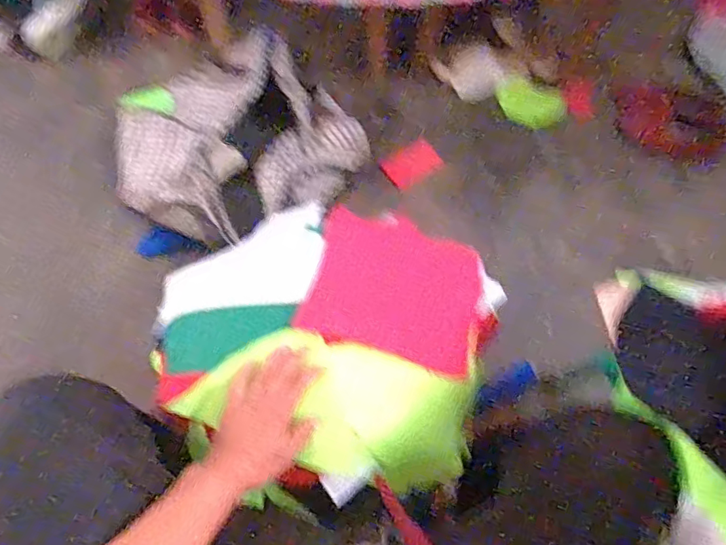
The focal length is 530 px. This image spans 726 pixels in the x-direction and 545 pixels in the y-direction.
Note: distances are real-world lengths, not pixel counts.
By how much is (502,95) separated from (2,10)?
1.20 metres

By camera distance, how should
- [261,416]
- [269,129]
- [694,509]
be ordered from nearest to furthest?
1. [694,509]
2. [261,416]
3. [269,129]

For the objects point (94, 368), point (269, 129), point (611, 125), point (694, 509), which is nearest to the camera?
point (694, 509)

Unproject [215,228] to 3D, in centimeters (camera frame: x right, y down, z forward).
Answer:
(-27.3, -8.2, 97.2)

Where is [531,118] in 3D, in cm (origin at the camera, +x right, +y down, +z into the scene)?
(41.1, -37.6, 127.9)

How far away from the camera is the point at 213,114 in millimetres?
1113

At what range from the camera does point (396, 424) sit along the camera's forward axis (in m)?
0.60

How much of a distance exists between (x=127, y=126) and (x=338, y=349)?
80.5cm

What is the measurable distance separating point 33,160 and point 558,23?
4.125 ft

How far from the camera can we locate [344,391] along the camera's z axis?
22.79 inches

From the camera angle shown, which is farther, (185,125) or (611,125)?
(611,125)

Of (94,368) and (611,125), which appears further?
(611,125)

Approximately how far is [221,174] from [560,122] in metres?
0.81

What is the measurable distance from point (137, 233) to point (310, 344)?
0.58 m

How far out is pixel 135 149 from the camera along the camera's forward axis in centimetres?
107.0

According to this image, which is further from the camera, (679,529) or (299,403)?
(299,403)

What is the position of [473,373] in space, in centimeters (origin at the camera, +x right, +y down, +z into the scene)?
(13.2, 12.1, 62.7)

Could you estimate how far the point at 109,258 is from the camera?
1001mm

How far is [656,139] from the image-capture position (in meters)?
1.19

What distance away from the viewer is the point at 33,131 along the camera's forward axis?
1.27 m

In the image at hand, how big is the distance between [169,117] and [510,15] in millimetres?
823

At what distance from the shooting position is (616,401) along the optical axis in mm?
546

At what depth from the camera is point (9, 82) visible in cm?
126.5
